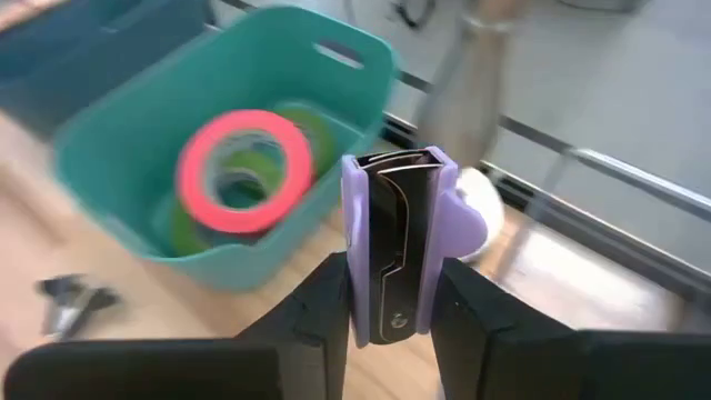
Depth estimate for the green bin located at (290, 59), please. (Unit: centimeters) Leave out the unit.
41.8
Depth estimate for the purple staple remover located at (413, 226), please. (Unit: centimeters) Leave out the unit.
7.9
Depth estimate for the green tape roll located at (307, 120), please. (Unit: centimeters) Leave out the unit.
41.9
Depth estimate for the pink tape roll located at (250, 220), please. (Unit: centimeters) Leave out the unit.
30.0
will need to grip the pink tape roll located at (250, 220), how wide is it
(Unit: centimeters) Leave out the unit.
11.9
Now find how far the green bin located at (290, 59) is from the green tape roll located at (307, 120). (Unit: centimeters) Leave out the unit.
7.4
